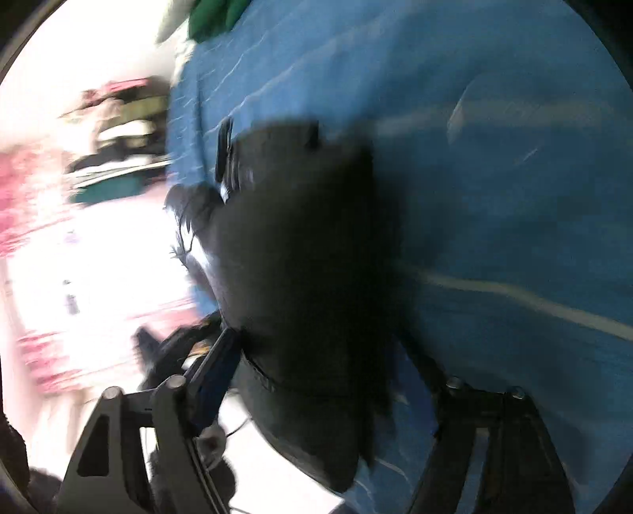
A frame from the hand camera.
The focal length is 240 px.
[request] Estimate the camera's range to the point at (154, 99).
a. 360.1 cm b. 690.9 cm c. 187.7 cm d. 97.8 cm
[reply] d
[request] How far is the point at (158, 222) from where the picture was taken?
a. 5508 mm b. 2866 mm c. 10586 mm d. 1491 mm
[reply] d
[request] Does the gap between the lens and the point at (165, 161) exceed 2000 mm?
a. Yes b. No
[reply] b
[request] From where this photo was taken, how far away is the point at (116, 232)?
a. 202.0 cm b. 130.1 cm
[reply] b
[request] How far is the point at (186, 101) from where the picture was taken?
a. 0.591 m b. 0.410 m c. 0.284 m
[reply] b
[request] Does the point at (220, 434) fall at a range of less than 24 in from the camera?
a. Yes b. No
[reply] a
